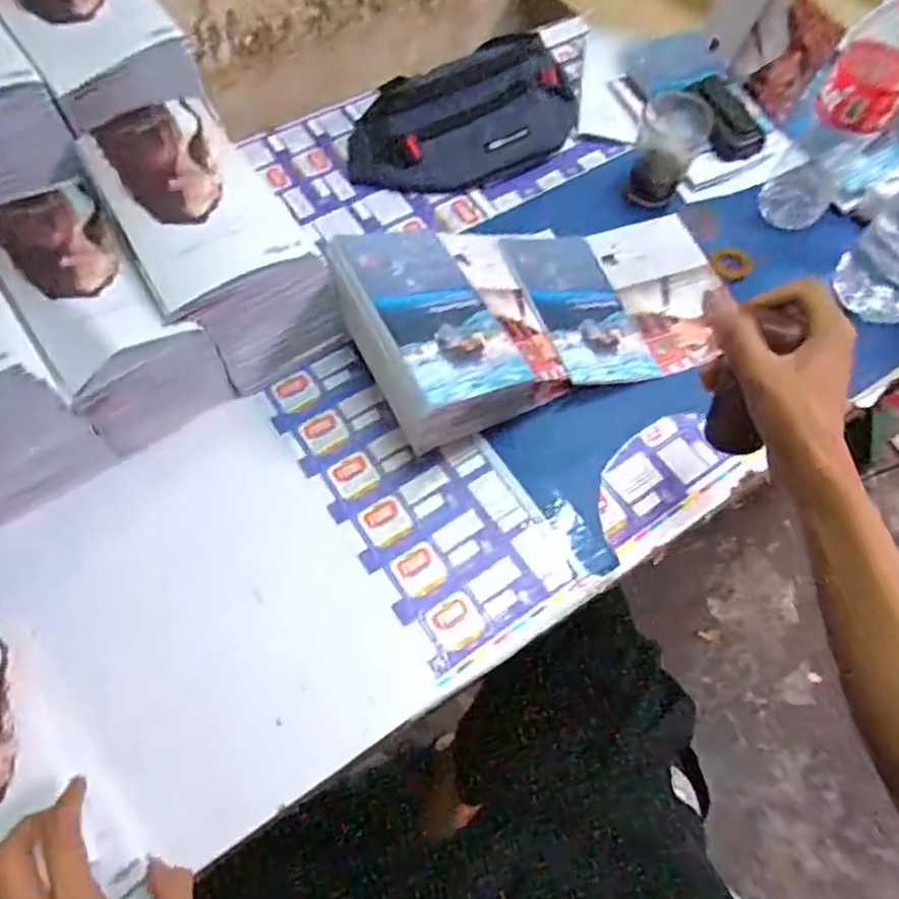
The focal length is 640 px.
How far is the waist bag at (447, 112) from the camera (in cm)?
67.3
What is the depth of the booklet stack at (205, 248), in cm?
53.5
